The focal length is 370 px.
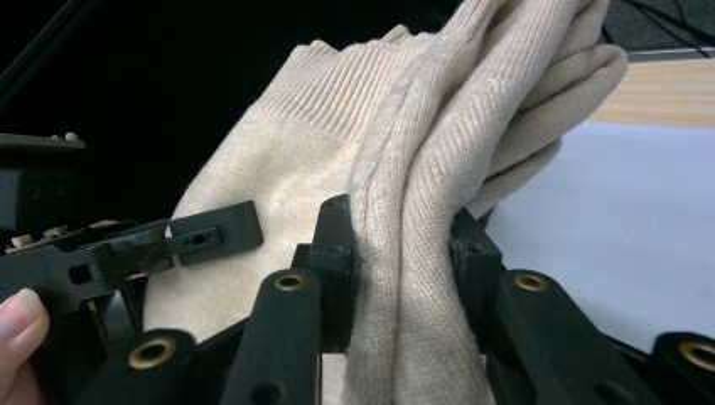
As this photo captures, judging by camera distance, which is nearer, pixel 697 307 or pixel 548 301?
pixel 548 301

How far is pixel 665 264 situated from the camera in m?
0.278

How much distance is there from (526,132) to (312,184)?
0.095 meters

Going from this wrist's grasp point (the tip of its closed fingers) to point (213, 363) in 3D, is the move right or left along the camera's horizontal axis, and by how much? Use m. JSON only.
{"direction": "left", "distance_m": 0.033}

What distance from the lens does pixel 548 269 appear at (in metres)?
0.326

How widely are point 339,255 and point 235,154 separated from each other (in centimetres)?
12.4

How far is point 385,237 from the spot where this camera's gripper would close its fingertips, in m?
0.027

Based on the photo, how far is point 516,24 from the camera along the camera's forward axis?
0.094 metres

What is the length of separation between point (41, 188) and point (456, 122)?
0.626 feet

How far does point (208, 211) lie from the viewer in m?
0.167

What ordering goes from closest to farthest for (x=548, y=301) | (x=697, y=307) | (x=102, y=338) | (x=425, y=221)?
(x=548, y=301) < (x=425, y=221) < (x=102, y=338) < (x=697, y=307)

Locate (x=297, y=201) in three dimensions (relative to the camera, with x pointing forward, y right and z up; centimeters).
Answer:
(17.4, -2.8, 0.0)

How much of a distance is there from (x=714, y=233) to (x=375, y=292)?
322 millimetres

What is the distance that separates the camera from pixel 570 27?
0.341ft

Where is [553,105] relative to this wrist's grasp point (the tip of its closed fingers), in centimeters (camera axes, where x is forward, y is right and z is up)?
(0.1, 5.3, 3.7)

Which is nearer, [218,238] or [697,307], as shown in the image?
[218,238]

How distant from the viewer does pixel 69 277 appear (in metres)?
0.144

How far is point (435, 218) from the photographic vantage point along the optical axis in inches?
3.42

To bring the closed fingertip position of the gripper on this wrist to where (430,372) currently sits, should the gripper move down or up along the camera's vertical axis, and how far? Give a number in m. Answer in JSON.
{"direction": "down", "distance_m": 0.029}

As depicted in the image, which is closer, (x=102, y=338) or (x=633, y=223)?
(x=102, y=338)

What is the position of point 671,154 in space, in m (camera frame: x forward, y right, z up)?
(0.314, 0.272, 0.041)

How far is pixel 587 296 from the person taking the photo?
0.976ft

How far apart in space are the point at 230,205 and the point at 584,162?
0.337 m

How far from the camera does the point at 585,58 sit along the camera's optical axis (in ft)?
0.356

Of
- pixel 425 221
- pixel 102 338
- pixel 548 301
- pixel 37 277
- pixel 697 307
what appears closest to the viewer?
pixel 548 301

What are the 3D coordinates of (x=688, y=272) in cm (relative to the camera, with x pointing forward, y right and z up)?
(26.7, 24.4, -5.2)

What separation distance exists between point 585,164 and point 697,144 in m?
0.081
